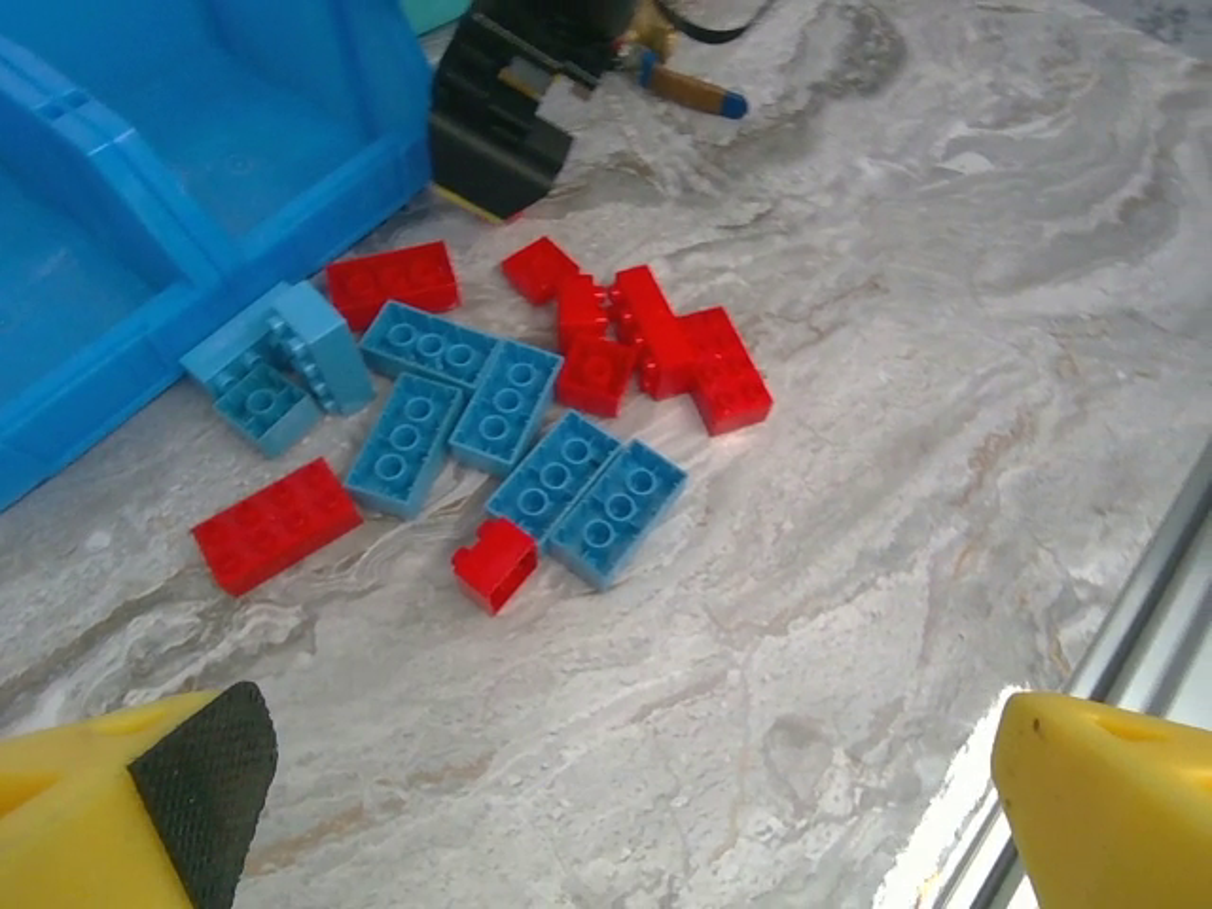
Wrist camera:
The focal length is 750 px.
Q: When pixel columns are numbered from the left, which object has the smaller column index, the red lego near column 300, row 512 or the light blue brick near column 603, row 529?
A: The red lego
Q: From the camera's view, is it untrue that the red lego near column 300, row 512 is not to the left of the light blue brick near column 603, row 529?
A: Yes
